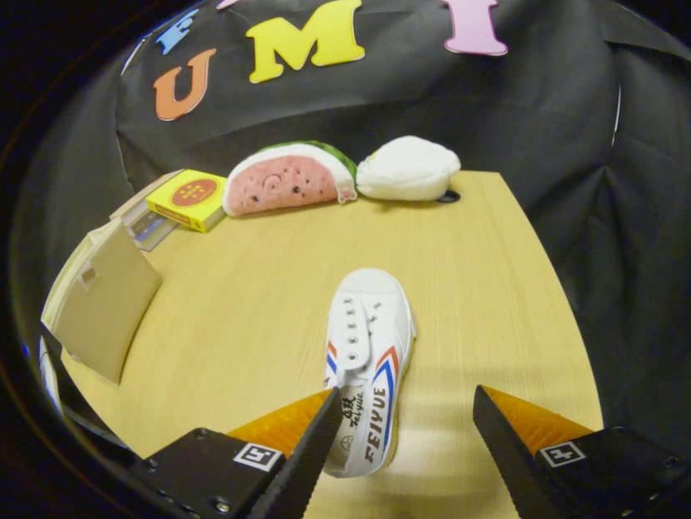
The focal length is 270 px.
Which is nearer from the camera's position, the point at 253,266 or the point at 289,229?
the point at 253,266

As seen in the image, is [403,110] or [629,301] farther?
[403,110]

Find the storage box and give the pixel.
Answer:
(100, 303)

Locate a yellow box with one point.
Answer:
(188,199)

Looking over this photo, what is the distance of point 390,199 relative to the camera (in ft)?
1.619

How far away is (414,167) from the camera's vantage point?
42.2 cm

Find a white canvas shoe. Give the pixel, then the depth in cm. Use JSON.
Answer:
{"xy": [366, 361], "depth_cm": 19.0}

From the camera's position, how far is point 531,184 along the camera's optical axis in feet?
2.074

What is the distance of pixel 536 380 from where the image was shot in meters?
0.177

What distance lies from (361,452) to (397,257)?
28.8 cm

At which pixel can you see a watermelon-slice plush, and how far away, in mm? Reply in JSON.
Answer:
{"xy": [286, 178], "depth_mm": 503}

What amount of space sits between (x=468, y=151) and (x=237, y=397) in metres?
0.799

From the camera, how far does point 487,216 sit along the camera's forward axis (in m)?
0.409

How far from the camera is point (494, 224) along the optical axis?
38.6cm

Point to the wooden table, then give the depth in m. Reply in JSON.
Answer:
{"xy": [481, 303], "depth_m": 0.273}

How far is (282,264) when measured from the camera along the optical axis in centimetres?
41.3

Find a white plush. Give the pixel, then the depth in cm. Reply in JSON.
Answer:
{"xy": [408, 169], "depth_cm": 42.6}

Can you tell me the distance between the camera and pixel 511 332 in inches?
9.09

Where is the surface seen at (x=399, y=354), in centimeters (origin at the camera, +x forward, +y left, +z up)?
(19.9, -4.0, -8.7)

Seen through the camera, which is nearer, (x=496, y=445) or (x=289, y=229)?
(x=496, y=445)

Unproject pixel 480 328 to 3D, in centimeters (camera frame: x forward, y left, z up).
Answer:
(24.5, -13.8, -8.4)

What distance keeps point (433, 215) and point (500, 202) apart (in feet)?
0.474

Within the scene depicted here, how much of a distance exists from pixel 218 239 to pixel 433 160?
462 mm
